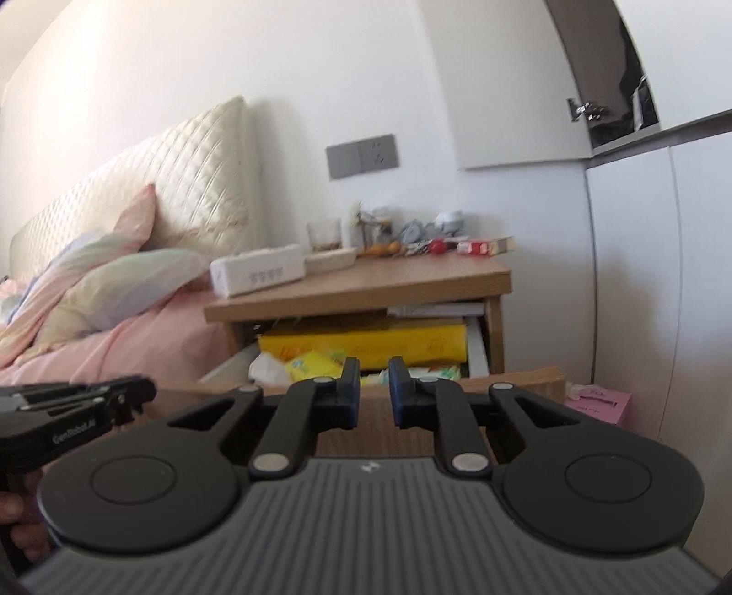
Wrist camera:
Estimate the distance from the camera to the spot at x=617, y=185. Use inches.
21.4
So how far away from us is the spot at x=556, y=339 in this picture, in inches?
30.9
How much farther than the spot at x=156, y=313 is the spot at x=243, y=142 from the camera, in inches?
10.2
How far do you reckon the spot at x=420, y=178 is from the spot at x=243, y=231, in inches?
17.3
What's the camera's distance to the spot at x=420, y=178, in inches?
30.7
